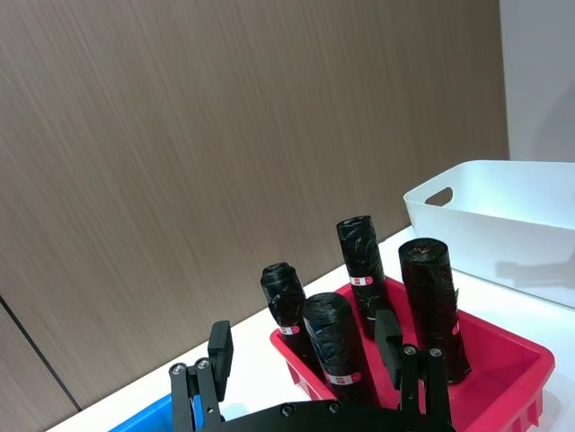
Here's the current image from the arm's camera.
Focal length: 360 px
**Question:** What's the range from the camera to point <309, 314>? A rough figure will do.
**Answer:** 30 cm

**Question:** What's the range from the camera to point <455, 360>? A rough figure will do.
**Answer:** 36 cm

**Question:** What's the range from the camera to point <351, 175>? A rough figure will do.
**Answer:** 66 cm

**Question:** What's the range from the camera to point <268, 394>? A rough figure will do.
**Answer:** 45 cm

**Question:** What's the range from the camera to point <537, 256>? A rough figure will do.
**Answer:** 42 cm

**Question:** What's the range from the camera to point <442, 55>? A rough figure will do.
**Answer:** 71 cm

